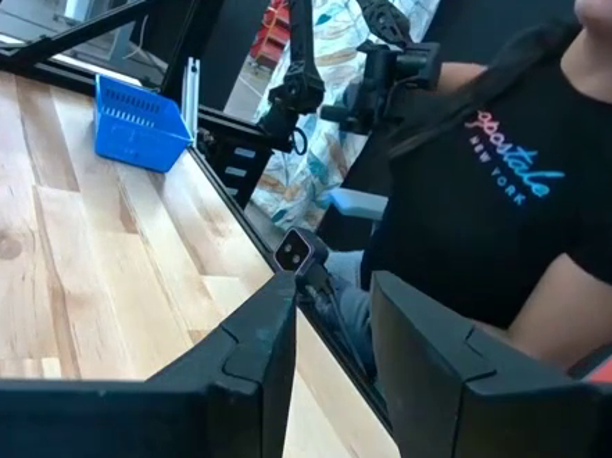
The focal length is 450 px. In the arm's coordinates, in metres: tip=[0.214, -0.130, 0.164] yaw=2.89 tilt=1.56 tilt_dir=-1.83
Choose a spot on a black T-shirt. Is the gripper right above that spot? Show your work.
Black T-shirt: at (569, 175)
Going straight down, the gripper lands: below the image
Offset right in the image ≈ 0.254 m
Offset up in the image ≈ 0.324 m
Image right, in the arm's axes = (cos(yaw), sin(yaw)) = (cos(2.89), sin(2.89)) = (-0.969, 0.249)
Image up, in the arm's axes = (-sin(yaw), cos(yaw)) = (-0.249, -0.969)
Move = offset right * image right + offset up * image up = 0.254 * (-0.969, 0.249) + 0.324 * (-0.249, -0.969) = (-0.327, -0.251) m
New position = tip + move = (0.214, -0.130) + (-0.327, -0.251) = (-0.113, -0.381) m
Length of the move = sqrt((-0.327)^2 + (-0.251)^2) = 0.412 m
Lined up (within 0.02 m)? 0.412 >= 0.02, so no
